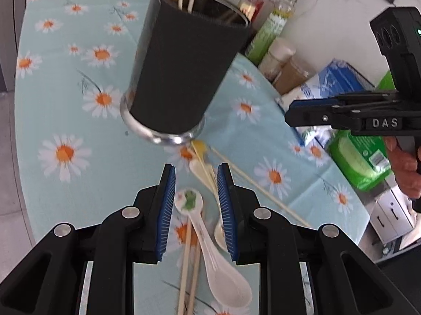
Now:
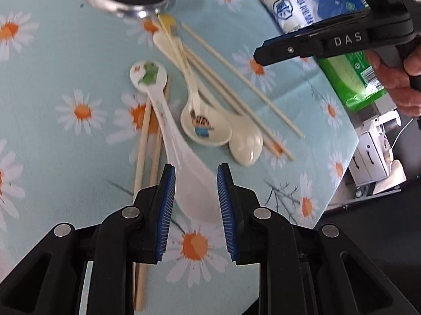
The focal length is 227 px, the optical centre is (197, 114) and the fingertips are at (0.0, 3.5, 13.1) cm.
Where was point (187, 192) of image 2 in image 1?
[220, 286]
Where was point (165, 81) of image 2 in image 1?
[201, 205]
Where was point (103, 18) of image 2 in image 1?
[147, 147]
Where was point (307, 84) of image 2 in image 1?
[319, 180]
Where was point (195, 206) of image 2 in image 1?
[225, 297]
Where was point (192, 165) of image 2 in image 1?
[223, 266]
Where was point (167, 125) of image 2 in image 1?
[204, 240]
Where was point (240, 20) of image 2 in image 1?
[260, 132]
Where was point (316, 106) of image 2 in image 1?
[327, 198]
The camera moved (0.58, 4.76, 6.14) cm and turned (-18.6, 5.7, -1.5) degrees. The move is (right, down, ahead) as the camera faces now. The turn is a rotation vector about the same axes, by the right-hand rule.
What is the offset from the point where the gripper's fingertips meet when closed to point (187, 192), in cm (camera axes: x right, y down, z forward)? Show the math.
Same point in image 1: (220, 286)
Lens distortion: too large to triangulate
Estimated depth ≈ 15.7 cm
Right of the camera ≈ -0.7 cm
Down from the camera ≈ 5.7 cm
From the fingertips = (right, down, depth) - fingertips = (-0.7, 5.7, 15.7) - (0.0, 3.5, 13.1) = (-0.7, 2.2, 2.6) cm
Would the fingertips close on that exact spot? no
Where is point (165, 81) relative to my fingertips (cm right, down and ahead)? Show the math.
Same point in image 1: (201, 205)
Lens distortion: too large to triangulate
Estimated depth ≈ 18.8 cm
Right of the camera = (x - centre x) * depth / focal length = (165 - 197) * 18.8 / 227 = -2.7 cm
Down from the camera = (y - centre y) * depth / focal length = (81 - 114) * 18.8 / 227 = -2.7 cm
From the fingertips = (right, down, depth) - fingertips = (-2.7, -2.7, 18.8) - (0.0, 3.5, 13.1) = (-2.7, -6.2, 5.7) cm
Would the fingertips close on that exact spot? no
